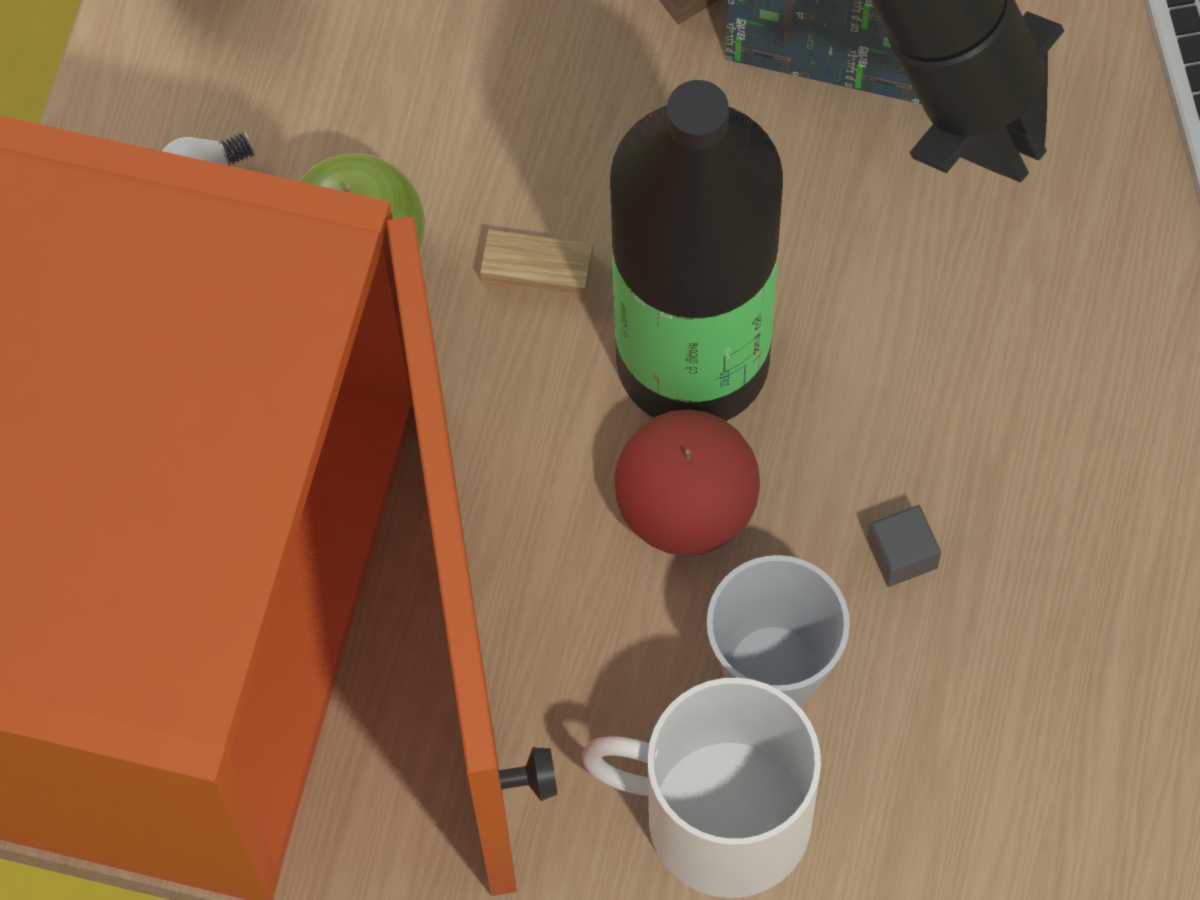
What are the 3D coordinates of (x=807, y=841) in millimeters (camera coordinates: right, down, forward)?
(111, 210, 1818)

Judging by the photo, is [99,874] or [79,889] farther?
[79,889]

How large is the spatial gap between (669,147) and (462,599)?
246mm

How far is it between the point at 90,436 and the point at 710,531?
36.2cm

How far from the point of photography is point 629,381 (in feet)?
6.25

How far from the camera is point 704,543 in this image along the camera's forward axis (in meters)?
1.85

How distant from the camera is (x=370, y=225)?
66.92 inches

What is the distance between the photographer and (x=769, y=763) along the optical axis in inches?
72.59

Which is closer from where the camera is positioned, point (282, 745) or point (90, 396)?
point (90, 396)

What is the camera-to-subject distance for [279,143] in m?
1.99

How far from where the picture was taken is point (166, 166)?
1.71 m

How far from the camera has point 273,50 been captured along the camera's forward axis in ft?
6.61

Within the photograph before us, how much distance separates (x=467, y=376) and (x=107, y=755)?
1.354 feet

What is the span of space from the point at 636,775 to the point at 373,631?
174 mm

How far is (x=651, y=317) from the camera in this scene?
1.79 metres

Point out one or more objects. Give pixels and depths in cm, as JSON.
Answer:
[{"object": "bottle", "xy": [695, 254], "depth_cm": 170.3}, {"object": "mug", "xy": [724, 785], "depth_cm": 184.0}]

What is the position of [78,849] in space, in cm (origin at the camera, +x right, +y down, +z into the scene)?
(-27.9, 21.4, 181.3)

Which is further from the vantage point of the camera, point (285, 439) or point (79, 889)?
point (79, 889)
